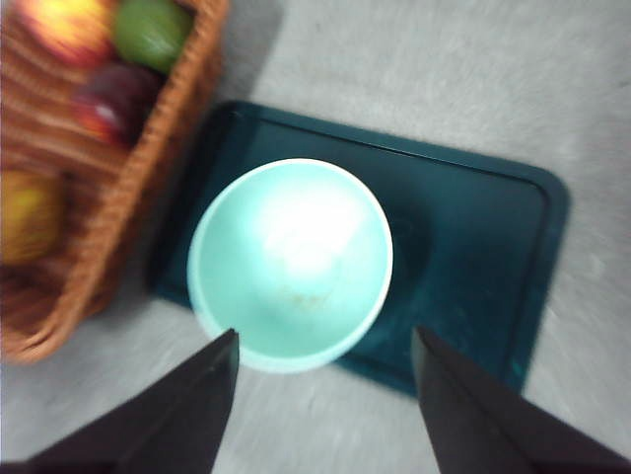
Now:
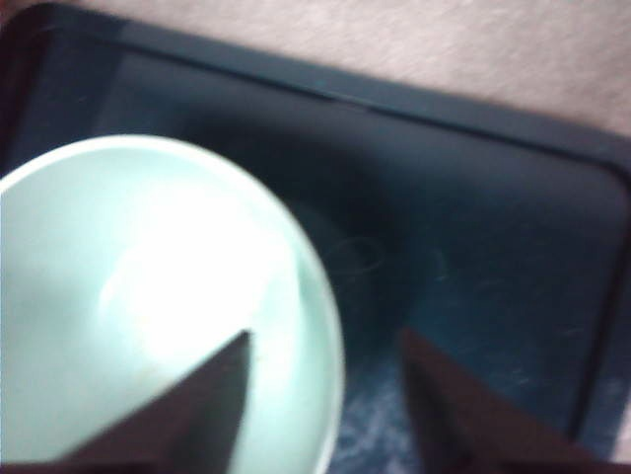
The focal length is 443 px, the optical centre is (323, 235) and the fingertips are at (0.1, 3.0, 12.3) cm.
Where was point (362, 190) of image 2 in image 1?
[401, 195]
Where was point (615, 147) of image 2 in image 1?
[532, 173]
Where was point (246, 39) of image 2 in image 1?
[340, 120]
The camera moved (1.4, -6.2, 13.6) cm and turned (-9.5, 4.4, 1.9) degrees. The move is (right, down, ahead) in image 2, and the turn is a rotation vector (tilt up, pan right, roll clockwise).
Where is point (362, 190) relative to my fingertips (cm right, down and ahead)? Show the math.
Same point in image 1: (401, 195)
Lens distortion: small
With the camera's turn undone = (401, 195) rotated by (9.5, -4.4, -1.9) degrees = (365, 118)
Parallax in y = 118 − 190 = -72 px
Pixels from centre = 118 − 235 = -117 px
Depth = (focal length × move down − pixels from centre × move ahead) / parallax = (443 × (-6.2) − (-117) × 13.6) / (-72) = (-2746.6 − (-1591.2)) / (-72) = -1155.4 / (-72) = 16.0 cm
Right of the camera = (x − centre x) × depth / focal length = (362 − 323) × 16.0 / 443 = 1.4 cm
Down from the camera = (y − centre y) × depth / focal length = (190 − 235) × 16.0 / 443 = -1.6 cm
From the fingertips = (right, down, depth) − fingertips = (1.4, -1.6, 16.0) − (0.1, 3.0, 12.3) = (1.3, -4.6, 3.7) cm
Between the fingers? no
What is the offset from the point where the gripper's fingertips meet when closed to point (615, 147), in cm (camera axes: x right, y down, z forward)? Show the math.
Same point in image 1: (532, 173)
Lens distortion: small
With the camera's turn undone = (532, 173) rotated by (9.5, -4.4, -1.9) degrees = (495, 92)
Parallax in x = 495 − 615 = -120 px
Pixels from centre = 495 − 323 = 172 px
Depth = (focal length × move right − pixels from centre × move ahead) / parallax = (443 × 1.4 − 172 × 13.6) / (-120) = (620.2 − 2339.2) / (-120) = -1719 / (-120) = 14.3 cm
Right of the camera = (x − centre x) × depth / focal length = (615 − 323) × 14.3 / 443 = 9.4 cm
Down from the camera = (y − centre y) × depth / focal length = (147 − 235) × 14.3 / 443 = -2.8 cm
From the fingertips = (right, down, depth) − fingertips = (9.4, -2.8, 14.3) − (0.1, 3.0, 12.3) = (9.3, -5.8, 2.0) cm
Between the fingers? no
